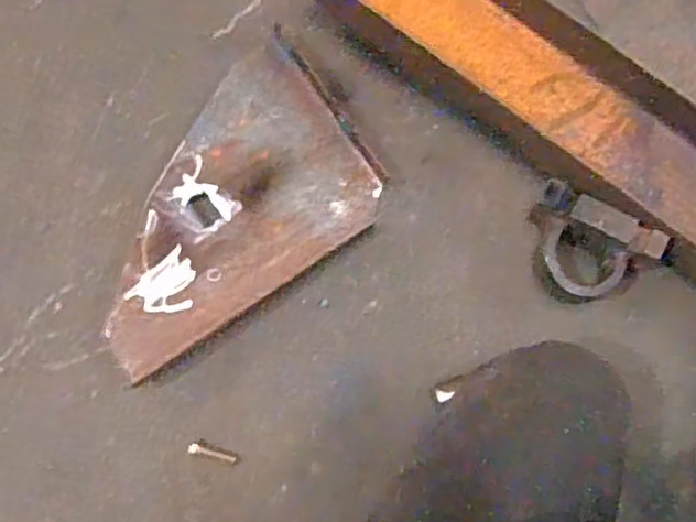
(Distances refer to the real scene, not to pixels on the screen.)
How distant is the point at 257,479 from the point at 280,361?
0.115 m

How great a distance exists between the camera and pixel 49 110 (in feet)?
2.674

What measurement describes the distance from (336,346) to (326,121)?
0.238 metres

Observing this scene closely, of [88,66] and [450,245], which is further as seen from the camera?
[88,66]

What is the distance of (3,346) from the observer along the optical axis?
0.770 m

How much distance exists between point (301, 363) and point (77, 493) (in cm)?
25.2

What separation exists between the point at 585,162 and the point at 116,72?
1.715ft

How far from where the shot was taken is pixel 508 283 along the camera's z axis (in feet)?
2.385

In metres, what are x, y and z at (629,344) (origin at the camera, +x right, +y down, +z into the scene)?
(0.292, 0.086, 0.717)

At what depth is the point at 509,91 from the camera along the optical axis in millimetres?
727

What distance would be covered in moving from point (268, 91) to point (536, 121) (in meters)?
0.290

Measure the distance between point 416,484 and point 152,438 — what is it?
32.6 centimetres

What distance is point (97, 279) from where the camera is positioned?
76.0 cm

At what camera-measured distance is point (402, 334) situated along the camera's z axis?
0.730 meters

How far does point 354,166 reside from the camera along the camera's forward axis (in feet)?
2.483

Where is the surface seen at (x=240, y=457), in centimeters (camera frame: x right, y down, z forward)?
(-10.3, 19.2, 72.4)

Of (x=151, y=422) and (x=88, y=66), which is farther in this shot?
(x=88, y=66)

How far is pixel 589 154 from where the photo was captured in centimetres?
71.6

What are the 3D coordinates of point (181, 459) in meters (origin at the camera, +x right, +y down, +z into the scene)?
(-0.161, 0.194, 0.730)

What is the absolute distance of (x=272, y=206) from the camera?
755 millimetres

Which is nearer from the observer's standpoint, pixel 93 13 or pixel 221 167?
pixel 221 167
